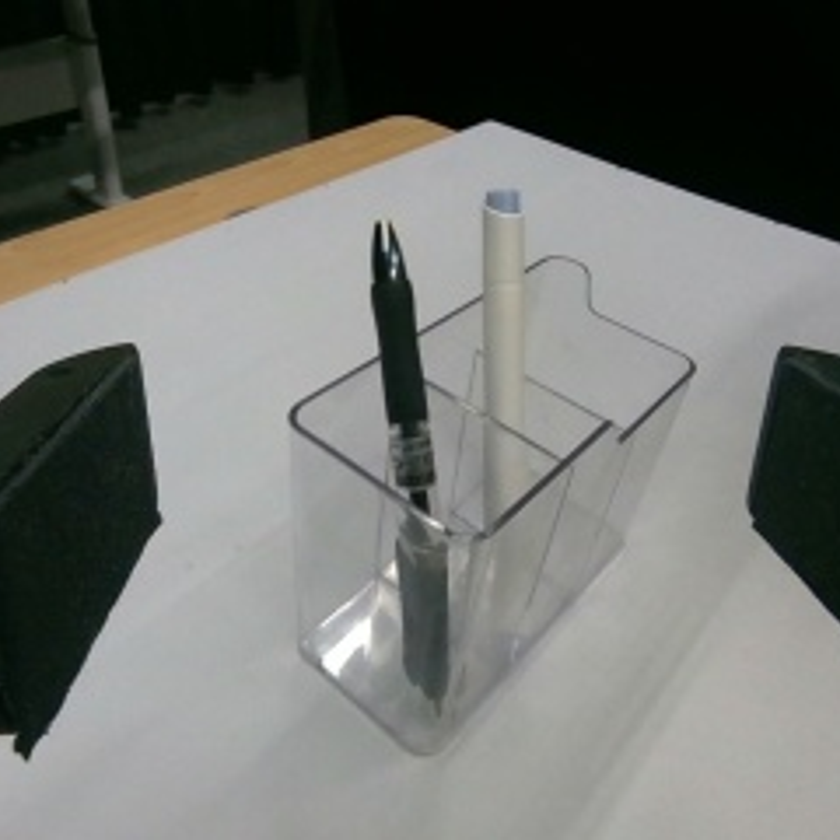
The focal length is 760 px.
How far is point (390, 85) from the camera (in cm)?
133.5
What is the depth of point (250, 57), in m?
2.65
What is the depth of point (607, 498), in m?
0.24
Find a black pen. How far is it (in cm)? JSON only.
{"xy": [411, 456], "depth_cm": 21.2}
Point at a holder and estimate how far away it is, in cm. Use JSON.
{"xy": [432, 589], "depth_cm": 18.2}
